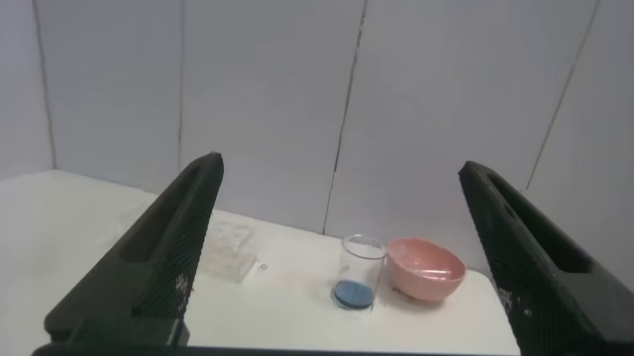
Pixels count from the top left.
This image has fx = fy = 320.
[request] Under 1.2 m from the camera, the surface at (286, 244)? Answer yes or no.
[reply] Yes.
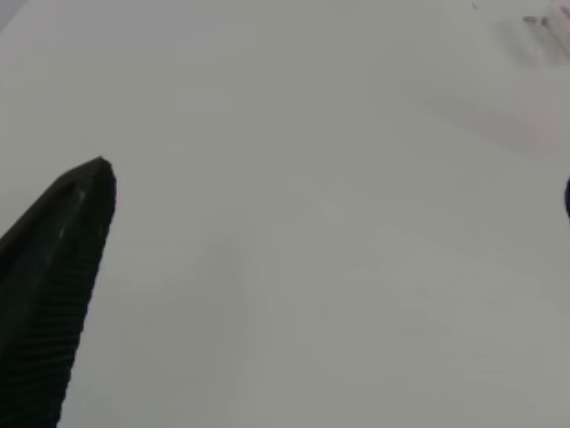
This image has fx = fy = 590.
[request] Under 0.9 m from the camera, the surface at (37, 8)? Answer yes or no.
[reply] Yes.
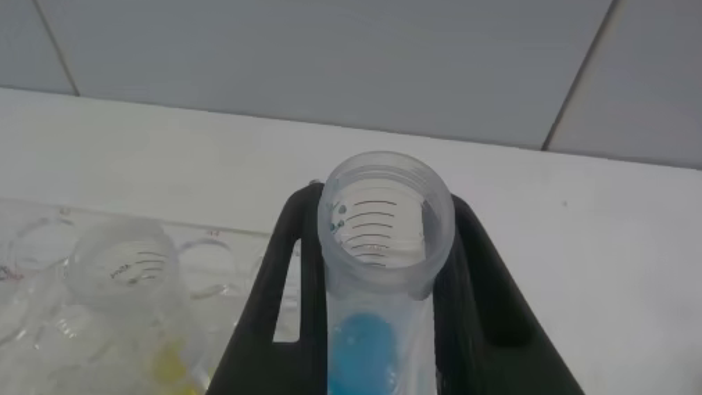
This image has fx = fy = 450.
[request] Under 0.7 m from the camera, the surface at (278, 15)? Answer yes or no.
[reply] Yes.
